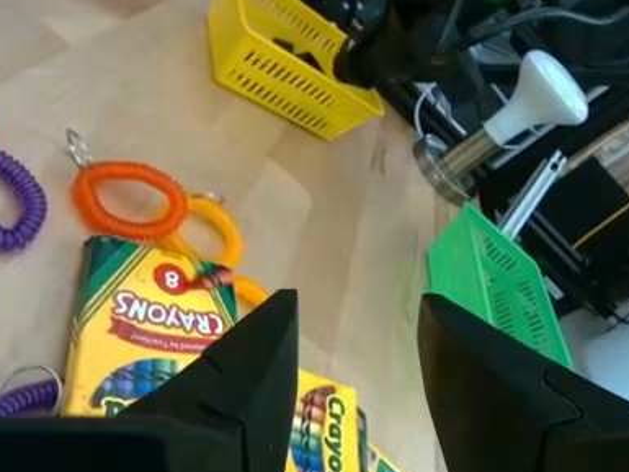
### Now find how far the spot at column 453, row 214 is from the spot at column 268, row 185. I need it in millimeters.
331

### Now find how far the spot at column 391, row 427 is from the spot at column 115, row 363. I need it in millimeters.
188

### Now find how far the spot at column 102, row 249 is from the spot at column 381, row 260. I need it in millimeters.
257

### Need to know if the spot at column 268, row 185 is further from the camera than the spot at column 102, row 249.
yes

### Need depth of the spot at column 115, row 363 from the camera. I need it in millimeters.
202

